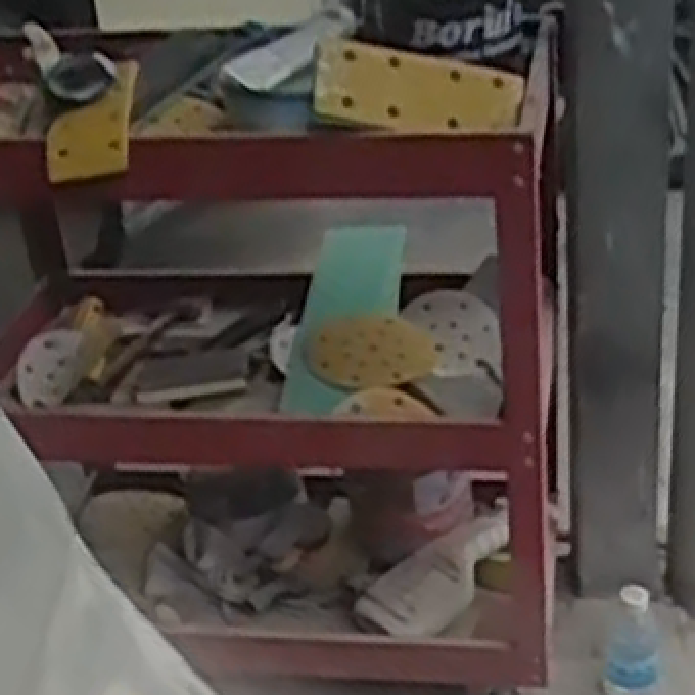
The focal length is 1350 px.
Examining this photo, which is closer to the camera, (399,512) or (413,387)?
(413,387)

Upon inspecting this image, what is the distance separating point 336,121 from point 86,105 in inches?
9.72

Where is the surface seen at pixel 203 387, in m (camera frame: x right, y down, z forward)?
(-0.163, 0.046, 1.537)

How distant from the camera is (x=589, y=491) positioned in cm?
174.9

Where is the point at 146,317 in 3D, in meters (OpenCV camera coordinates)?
(-0.261, -0.037, 1.771)

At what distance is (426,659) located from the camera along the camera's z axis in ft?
5.095

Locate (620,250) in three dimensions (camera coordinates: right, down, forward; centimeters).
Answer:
(30.8, -10.9, 153.0)

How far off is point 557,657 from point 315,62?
2.810 ft

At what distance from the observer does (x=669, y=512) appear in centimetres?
176.6

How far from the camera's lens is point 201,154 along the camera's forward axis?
134.1 cm

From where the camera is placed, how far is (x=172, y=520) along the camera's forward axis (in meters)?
1.823

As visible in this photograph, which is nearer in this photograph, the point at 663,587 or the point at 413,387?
the point at 413,387

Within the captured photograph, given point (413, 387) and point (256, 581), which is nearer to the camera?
point (413, 387)

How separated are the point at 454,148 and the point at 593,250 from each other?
0.330 metres

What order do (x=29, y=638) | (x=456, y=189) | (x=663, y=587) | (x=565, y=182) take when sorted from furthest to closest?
(x=663, y=587) > (x=565, y=182) > (x=456, y=189) > (x=29, y=638)

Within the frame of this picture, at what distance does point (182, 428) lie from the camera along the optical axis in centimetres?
146.4

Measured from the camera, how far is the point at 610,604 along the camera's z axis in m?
1.722

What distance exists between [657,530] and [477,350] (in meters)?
0.386

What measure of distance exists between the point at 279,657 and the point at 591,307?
1.788 feet

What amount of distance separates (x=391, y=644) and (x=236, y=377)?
0.360 meters

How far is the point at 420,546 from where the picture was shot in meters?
1.678

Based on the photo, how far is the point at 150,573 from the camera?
1765mm

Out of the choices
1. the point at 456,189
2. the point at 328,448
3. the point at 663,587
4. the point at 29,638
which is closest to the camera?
the point at 29,638
